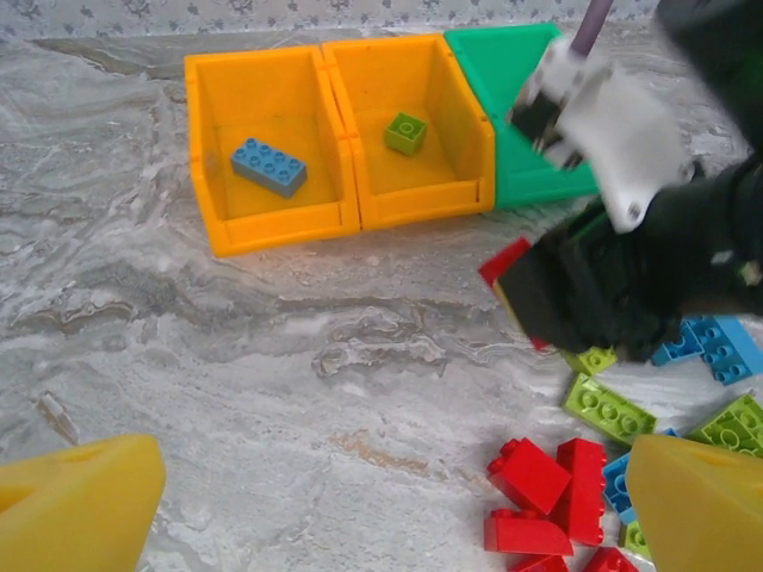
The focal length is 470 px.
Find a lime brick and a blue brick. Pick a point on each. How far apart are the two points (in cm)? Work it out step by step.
Lime brick: at (405, 132), depth ≈ 45.5 cm
Blue brick: at (268, 165), depth ≈ 42.3 cm
Gap across the image ≈ 13.2 cm
Depth gap = 45.5 - 42.3 = 3.2 cm
Straight-line distance = √(gap across the image² + depth gap²) = √(13.2² + 3.2²) = 13.6 cm
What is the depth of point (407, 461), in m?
0.332
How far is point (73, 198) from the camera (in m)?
0.419
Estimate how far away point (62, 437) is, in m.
0.322
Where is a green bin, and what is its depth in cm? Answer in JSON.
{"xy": [531, 179], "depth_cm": 41.0}
